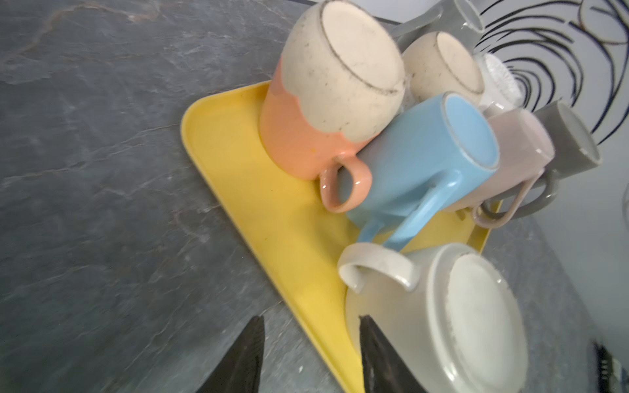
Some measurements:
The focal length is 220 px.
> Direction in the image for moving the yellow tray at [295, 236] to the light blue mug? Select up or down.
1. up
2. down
1
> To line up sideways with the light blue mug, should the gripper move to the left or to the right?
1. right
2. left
1
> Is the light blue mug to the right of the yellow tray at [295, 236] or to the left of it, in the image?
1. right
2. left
1
